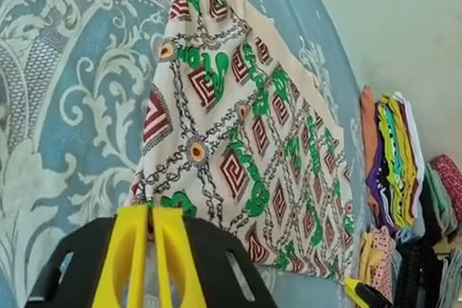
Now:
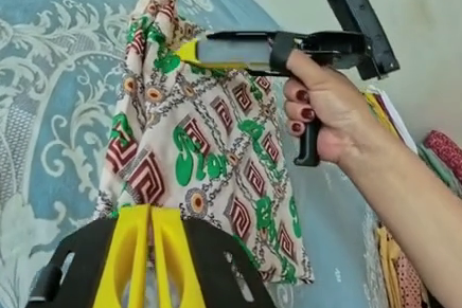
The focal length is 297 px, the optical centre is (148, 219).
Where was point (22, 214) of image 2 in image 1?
[30, 162]
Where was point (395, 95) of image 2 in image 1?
[418, 109]
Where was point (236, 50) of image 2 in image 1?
moved
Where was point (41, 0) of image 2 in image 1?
out of view
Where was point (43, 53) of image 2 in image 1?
out of view
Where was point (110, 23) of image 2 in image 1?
out of view
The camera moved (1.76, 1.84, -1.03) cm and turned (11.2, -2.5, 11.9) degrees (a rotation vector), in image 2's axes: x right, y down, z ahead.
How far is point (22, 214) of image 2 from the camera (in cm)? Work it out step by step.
In image 1: (30, 162)
Lens distortion: too large to triangulate
Depth by eye ≈ 19.4 cm
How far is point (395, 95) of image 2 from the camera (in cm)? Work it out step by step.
In image 1: (418, 109)
Lens distortion: too large to triangulate
Depth by eye ≈ 102.9 cm
